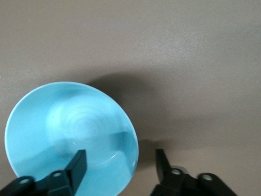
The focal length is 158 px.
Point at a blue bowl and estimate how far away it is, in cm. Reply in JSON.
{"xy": [69, 126], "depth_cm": 18.5}
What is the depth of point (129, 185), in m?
0.20
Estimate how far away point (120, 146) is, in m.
0.19
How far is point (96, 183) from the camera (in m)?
0.17
